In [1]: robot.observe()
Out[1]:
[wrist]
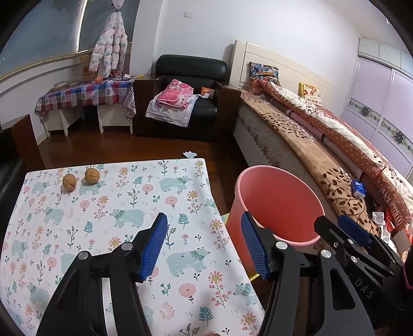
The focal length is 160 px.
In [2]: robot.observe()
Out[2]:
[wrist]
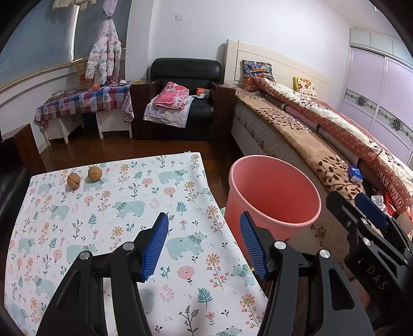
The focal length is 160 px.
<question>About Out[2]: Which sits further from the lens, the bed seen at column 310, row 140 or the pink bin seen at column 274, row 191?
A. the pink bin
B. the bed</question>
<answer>B</answer>
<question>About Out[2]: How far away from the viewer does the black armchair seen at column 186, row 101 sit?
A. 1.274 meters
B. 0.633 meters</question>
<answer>A</answer>
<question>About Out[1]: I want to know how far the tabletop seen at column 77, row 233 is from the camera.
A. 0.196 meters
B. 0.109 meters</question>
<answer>A</answer>
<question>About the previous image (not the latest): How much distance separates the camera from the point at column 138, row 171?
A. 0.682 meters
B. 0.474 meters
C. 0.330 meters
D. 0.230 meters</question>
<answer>C</answer>
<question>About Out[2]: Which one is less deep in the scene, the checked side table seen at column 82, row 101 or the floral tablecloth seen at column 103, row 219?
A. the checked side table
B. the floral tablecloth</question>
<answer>B</answer>
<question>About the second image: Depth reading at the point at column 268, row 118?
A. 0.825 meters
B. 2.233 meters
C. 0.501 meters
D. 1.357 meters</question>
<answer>A</answer>
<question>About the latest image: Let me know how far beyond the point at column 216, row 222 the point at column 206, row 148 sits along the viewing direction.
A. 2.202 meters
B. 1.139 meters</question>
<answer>B</answer>
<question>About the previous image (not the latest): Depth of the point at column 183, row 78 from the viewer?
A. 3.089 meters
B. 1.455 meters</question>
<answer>B</answer>
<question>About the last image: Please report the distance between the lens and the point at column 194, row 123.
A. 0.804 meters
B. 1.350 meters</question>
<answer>B</answer>
